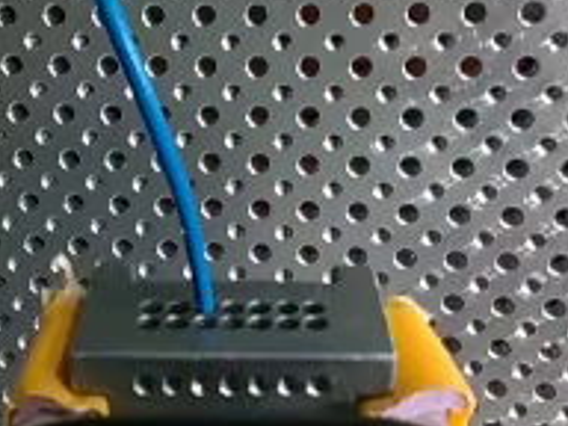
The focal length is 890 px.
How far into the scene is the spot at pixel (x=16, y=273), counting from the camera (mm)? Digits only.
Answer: 393
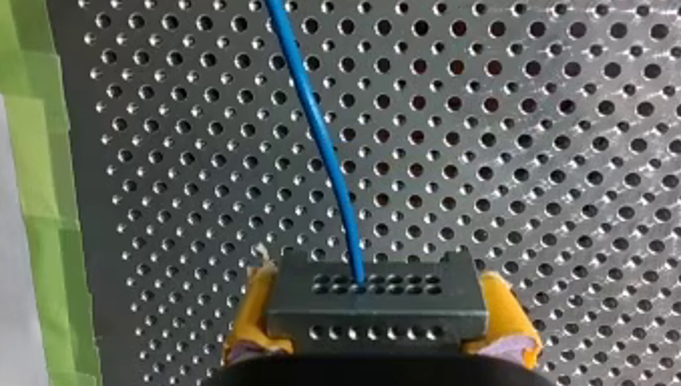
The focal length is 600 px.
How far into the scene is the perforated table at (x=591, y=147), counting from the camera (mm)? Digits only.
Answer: 331
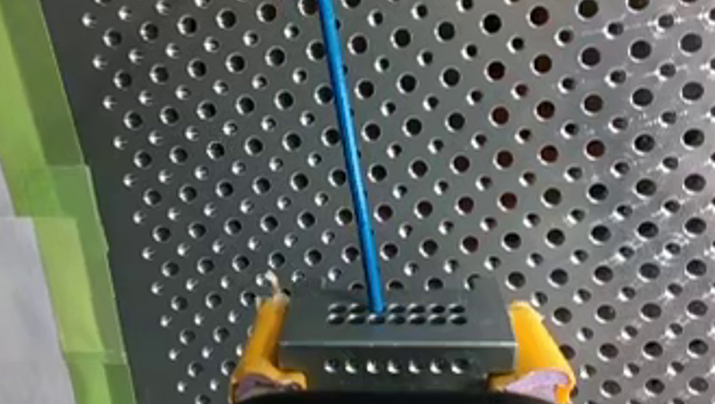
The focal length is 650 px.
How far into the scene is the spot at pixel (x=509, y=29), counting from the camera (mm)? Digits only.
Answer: 286
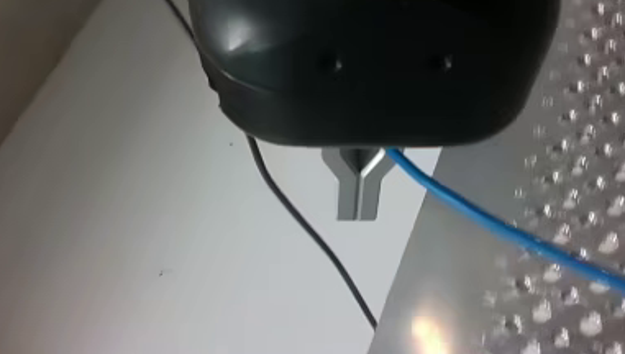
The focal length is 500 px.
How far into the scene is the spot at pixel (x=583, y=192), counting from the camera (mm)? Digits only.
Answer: 245
